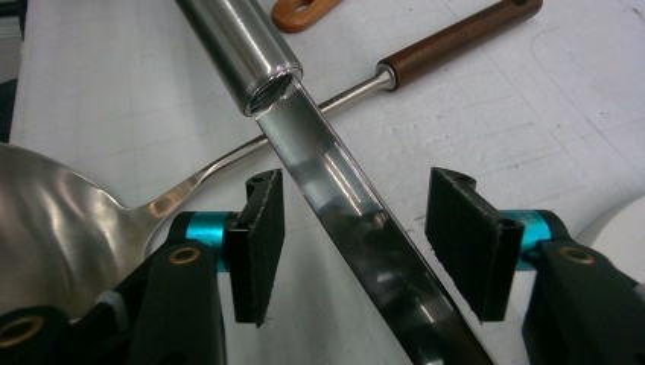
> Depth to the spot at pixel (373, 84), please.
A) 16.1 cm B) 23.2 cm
A) 16.1 cm
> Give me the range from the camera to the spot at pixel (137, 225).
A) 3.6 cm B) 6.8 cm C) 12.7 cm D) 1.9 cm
C) 12.7 cm
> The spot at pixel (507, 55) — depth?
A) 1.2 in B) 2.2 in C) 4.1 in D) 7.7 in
D) 7.7 in
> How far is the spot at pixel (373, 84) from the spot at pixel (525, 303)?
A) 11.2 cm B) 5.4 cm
A) 11.2 cm
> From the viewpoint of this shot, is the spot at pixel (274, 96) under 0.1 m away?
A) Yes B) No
A) Yes
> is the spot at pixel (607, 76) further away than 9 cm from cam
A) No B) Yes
B) Yes
